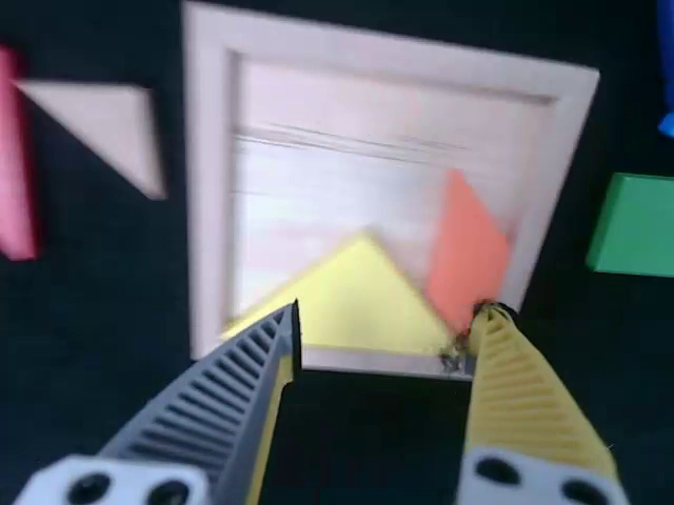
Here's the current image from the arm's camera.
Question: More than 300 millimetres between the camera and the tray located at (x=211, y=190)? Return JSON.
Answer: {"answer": false}

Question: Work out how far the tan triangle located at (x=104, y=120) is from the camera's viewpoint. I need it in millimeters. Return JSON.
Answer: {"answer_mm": 146}

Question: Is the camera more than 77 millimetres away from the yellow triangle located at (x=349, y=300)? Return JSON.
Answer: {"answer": true}

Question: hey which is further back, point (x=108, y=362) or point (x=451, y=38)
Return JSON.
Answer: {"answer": "point (x=108, y=362)"}

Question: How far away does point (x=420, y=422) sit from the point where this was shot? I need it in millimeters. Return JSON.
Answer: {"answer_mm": 201}

